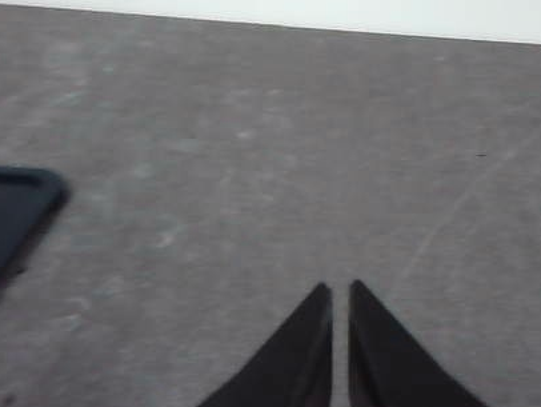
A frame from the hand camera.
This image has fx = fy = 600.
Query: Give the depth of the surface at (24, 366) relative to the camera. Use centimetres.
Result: It's 28.9 cm away.
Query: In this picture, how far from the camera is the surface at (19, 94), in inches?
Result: The camera is 20.6 in from the surface at (19, 94).
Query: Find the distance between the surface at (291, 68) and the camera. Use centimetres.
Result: 60.0 cm, roughly.
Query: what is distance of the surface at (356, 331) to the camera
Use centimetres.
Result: About 10.2 cm from the camera.
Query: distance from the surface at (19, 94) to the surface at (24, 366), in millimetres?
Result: Straight line: 302 mm.
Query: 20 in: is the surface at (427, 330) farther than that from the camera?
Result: No.
